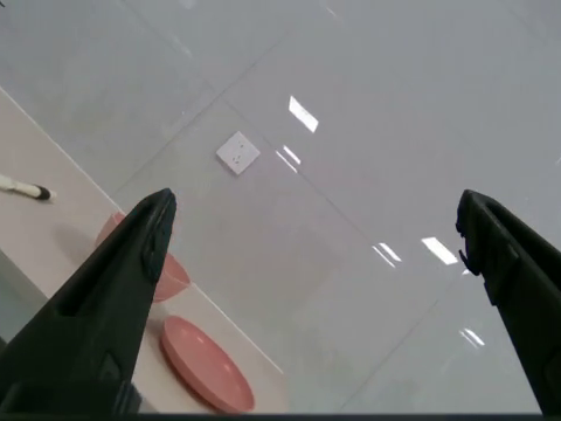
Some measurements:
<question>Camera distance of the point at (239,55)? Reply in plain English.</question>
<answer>Around 102 cm.</answer>
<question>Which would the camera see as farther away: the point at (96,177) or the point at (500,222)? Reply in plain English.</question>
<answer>I'd go with the point at (96,177).</answer>
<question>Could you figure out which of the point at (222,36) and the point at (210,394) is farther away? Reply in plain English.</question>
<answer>The point at (222,36) is deeper.</answer>
